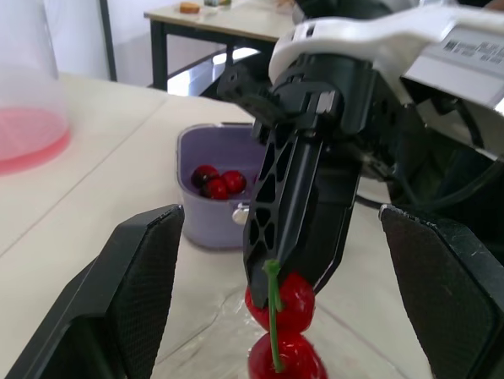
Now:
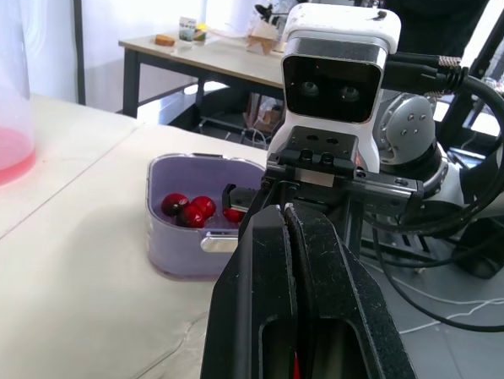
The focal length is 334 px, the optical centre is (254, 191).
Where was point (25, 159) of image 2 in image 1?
[61, 138]
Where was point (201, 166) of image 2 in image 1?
[230, 135]
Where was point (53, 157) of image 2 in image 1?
[87, 135]
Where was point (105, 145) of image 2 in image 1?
[135, 120]
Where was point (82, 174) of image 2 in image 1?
[114, 150]
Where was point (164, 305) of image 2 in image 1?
[199, 278]
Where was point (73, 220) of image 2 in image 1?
[108, 196]
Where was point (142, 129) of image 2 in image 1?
[171, 101]
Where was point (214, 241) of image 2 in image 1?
[245, 212]
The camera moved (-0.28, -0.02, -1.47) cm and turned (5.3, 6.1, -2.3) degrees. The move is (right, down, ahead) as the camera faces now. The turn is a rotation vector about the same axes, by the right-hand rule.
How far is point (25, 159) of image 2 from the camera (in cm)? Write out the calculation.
Match in image 1: (61, 138)
Lens distortion: small
With the camera's turn undone = (61, 138) rotated by (-5.3, -6.1, 2.3) degrees = (15, 158)
Shift in x = 15 − 25 = -10 px
Pixels from centre = 15 − 254 = -239 px
Depth = (focal length × move right − pixels from centre × move ahead) / shift = (334 × (-0.28) − (-239) × (-1.47)) / (-10) = (-93.52 − 351.33) / (-10) = -444.85 / (-10) = 44.5 cm
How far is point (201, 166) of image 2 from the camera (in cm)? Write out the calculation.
Match in image 1: (230, 135)
Lens distortion: small
With the camera's turn undone = (230, 135) rotated by (-5.3, -6.1, 2.3) degrees = (196, 164)
Shift in x = 196 − 201 = -5 px, too small to triangulate
Estimated depth ≈ 40.7 cm
